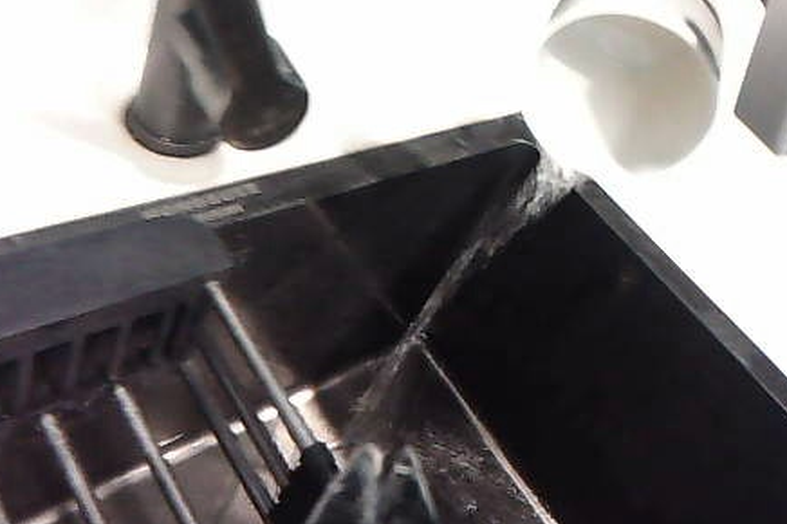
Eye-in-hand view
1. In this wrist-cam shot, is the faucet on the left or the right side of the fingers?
Left.
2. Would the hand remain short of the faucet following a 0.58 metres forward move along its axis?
No.
